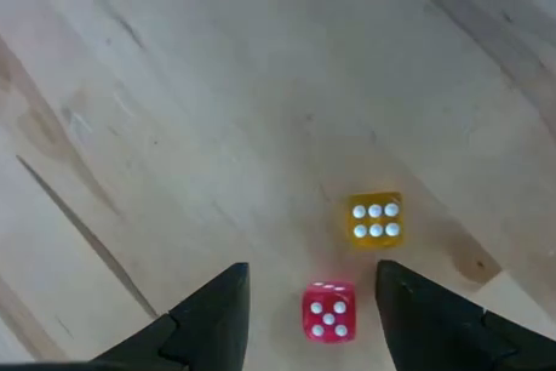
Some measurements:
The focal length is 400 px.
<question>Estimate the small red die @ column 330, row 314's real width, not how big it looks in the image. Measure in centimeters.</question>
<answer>About 1.4 cm</answer>
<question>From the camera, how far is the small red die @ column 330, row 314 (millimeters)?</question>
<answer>About 102 mm</answer>
